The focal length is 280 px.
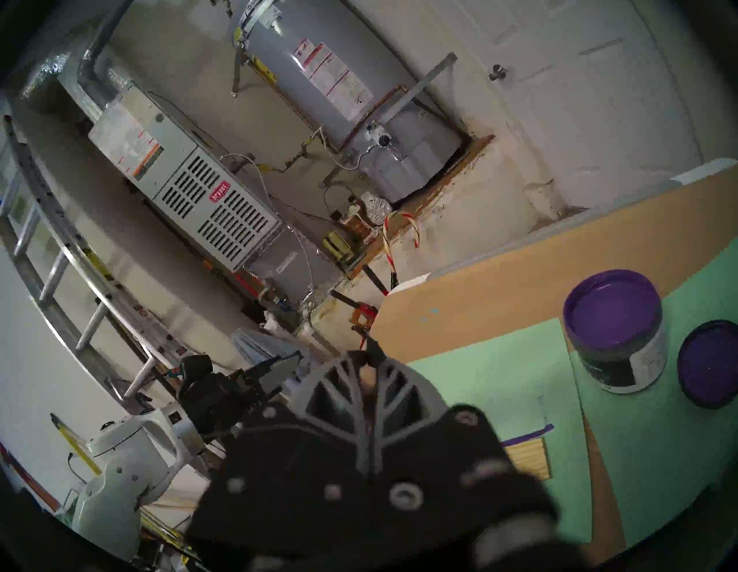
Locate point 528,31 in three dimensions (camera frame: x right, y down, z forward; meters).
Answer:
(0.618, -0.937, 0.849)

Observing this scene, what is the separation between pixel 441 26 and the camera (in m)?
1.130

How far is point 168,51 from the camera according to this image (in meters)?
1.561

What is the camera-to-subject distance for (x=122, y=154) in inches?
43.37

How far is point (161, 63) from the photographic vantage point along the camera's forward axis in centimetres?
157.9

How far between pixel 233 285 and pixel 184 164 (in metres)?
0.803

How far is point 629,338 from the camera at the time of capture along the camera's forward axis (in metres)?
0.153

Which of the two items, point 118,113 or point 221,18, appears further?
point 221,18

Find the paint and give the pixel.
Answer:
(615,332)

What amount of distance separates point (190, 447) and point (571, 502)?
1.314 ft

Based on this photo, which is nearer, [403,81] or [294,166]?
[403,81]

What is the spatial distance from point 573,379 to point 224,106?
2309mm

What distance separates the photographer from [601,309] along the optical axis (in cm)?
19.2

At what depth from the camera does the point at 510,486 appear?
51 millimetres

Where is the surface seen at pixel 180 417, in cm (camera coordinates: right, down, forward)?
(-23.7, 17.6, 32.1)

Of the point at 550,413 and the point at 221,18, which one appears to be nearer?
the point at 550,413

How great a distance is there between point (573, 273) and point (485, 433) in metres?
0.326

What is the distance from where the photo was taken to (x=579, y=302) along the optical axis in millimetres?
211
